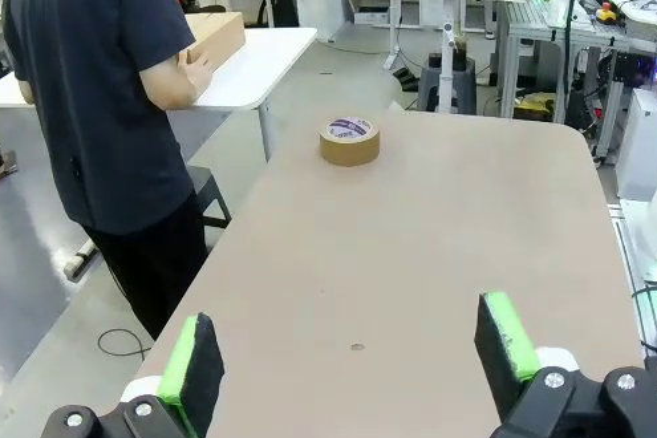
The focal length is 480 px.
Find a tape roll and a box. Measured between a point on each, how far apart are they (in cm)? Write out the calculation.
Tape roll: pixel (348, 137), depth ≈ 85.2 cm
Box: pixel (218, 31), depth ≈ 130.2 cm
Offset in the image plane ≈ 47.6 cm
Depth offset = 130.2 - 85.2 = 45.0 cm
Total distance = √(offset in the image plane² + depth offset²) = √(47.6² + 45.0²) = 65.5 cm
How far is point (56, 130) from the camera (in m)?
0.918
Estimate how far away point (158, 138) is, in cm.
95.9
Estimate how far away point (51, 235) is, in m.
2.160
